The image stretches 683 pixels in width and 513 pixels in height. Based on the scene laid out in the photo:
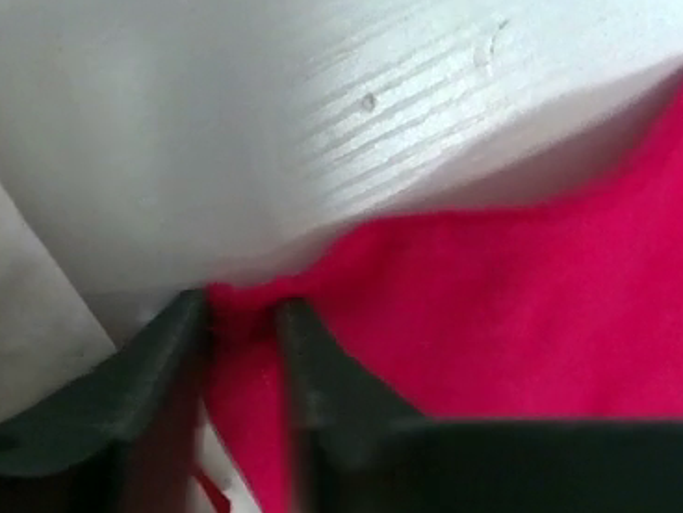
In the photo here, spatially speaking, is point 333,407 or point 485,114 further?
point 485,114

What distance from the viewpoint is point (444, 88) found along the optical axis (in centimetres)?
13.2

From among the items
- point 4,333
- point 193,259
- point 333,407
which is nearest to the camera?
point 333,407

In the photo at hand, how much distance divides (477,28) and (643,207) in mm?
49

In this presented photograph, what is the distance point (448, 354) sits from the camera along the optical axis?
0.513 ft

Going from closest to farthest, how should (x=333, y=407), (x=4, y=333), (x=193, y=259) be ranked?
(x=333, y=407)
(x=4, y=333)
(x=193, y=259)

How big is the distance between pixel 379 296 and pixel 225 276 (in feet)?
0.103

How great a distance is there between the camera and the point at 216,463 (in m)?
0.164

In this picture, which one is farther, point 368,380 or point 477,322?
point 477,322

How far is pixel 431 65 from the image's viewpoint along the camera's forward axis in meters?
0.129

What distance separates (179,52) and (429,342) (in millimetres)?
78

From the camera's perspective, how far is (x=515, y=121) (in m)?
0.137

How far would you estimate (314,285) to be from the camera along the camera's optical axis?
0.146 metres

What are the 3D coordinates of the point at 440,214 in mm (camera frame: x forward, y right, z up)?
(143, 19, 8)

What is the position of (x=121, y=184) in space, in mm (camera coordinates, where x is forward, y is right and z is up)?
(132, -41, 13)

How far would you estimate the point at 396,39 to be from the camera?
0.414 ft

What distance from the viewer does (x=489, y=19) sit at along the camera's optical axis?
0.415 feet

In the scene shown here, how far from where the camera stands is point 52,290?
123 mm

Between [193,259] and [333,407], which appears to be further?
[193,259]

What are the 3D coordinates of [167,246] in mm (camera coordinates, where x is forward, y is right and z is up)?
(140, -34, 2)

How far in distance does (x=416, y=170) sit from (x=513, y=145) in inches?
0.73

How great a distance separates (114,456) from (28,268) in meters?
0.058

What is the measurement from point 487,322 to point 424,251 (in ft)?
0.072
